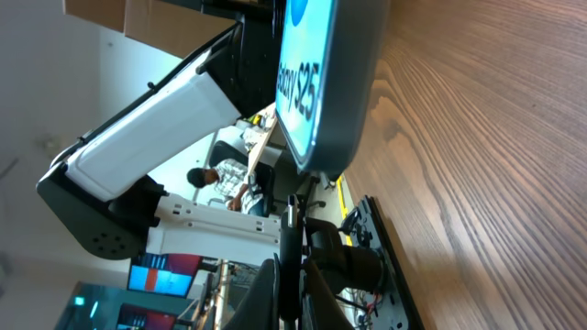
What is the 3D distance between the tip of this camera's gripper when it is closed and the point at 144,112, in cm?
22.4

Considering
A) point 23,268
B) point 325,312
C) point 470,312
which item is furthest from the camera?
point 23,268

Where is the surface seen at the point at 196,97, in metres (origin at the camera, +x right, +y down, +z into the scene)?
(-0.080, -0.057, 0.252)

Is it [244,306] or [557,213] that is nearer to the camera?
[244,306]

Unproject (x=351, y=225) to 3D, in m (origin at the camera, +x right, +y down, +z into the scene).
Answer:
(0.115, 0.115, 0.560)

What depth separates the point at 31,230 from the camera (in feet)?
10.20

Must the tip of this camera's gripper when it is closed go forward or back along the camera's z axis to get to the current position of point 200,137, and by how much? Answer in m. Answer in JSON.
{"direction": "forward", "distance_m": 0.183}

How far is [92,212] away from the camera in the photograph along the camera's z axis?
30.1cm

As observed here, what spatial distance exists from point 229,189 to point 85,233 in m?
2.29

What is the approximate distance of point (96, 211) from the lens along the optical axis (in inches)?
11.87

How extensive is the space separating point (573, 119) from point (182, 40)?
800mm

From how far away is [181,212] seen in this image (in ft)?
1.18

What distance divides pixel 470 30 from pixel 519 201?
28.4cm

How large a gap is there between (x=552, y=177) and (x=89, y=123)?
3.12 metres

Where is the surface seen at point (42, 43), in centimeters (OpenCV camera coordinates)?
(-189.7, -92.8, 225.3)

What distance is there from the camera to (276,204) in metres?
2.79

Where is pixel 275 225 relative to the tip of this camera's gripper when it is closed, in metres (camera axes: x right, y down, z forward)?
(-0.020, 0.048, 0.314)

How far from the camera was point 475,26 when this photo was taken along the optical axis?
0.45 m

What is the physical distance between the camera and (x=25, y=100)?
2.47 meters

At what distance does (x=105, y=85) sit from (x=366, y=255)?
2.74 meters

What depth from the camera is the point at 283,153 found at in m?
2.60

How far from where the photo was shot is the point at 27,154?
8.905 ft

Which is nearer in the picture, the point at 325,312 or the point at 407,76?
the point at 325,312

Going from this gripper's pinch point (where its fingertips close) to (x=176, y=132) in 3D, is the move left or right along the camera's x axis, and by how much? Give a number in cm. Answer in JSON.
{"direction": "left", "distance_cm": 10.4}

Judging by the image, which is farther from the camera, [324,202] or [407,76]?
[324,202]

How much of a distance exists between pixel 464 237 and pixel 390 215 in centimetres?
15.1

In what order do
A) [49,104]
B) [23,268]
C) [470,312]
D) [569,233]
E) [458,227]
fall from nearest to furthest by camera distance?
[569,233] → [470,312] → [458,227] → [49,104] → [23,268]
